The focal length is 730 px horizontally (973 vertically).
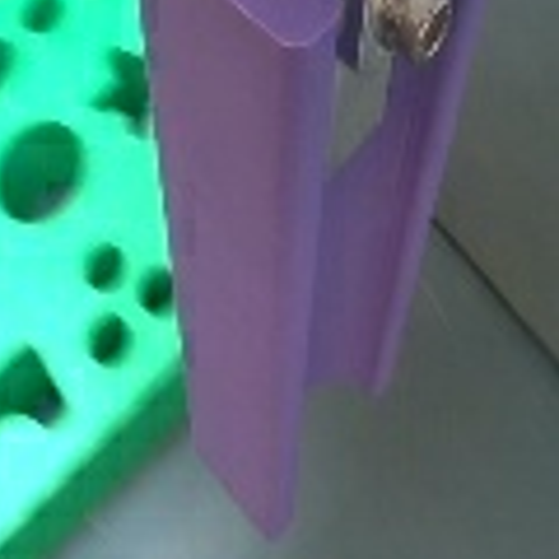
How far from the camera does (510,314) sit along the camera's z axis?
0.419 m

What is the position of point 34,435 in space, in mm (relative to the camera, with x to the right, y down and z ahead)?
(-116, 55, 345)

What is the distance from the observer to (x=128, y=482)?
38.8 cm

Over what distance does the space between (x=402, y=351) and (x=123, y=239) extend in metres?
0.161

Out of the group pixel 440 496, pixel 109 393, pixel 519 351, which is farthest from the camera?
pixel 519 351

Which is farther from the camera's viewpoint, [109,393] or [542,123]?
[542,123]

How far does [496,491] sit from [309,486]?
0.096 metres

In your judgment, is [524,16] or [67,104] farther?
[67,104]

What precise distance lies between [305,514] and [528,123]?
19.7 cm

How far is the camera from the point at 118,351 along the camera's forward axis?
389mm

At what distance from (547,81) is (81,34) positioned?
270 millimetres

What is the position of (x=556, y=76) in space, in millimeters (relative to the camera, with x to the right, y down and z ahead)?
(146, -81, 383)

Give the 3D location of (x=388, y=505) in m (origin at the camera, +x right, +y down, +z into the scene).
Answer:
(0.056, 0.087, 0.383)

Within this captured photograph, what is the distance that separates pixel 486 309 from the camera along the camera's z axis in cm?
42.0

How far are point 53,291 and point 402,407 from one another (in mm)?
192

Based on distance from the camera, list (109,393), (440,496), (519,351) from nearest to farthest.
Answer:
1. (109,393)
2. (440,496)
3. (519,351)

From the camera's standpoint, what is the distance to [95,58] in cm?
42.8

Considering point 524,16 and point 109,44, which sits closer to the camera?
point 524,16

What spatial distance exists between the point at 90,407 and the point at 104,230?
0.075m

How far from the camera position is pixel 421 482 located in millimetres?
387

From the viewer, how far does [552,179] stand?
15.40 inches

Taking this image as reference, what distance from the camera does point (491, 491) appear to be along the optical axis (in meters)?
0.385

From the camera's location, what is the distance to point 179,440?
1.302ft
